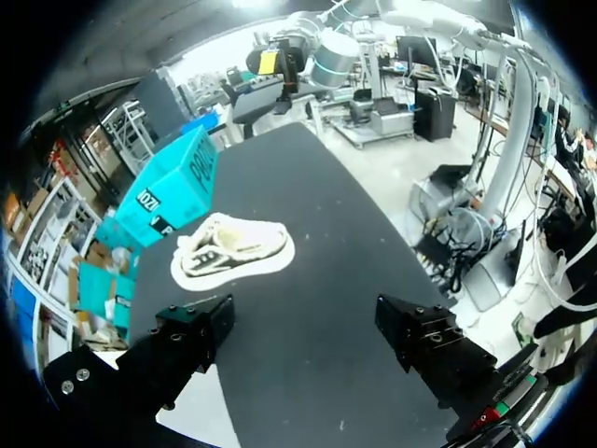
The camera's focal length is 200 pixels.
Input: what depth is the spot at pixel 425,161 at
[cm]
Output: 150.6 centimeters
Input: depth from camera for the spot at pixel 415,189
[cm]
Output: 97.2 centimeters
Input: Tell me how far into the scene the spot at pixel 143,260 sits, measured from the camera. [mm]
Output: 451 millimeters
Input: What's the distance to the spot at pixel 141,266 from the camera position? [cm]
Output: 43.8 centimeters
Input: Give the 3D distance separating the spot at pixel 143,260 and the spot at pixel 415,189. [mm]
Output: 1280 millimeters
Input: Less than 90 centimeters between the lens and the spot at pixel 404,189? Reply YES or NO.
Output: NO
